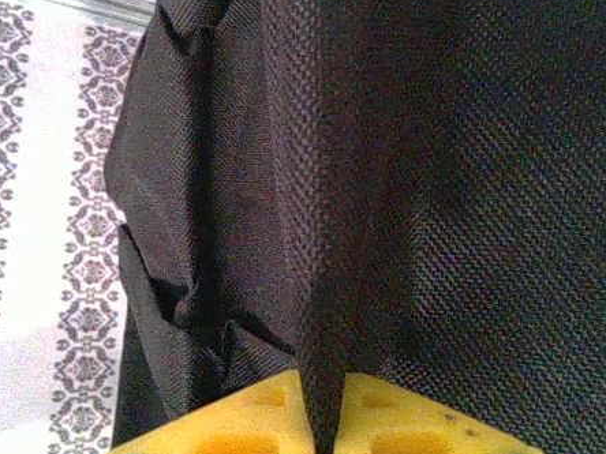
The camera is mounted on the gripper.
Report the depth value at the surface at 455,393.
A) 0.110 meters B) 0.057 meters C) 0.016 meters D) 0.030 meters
A

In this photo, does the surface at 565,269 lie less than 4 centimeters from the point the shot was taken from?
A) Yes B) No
B

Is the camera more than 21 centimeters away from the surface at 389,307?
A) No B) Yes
A

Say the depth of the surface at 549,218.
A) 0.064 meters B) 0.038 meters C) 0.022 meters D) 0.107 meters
D

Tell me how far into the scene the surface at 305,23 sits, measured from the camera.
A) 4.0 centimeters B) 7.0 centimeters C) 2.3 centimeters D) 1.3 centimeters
B

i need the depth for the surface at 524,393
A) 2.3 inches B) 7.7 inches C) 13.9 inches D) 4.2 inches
D

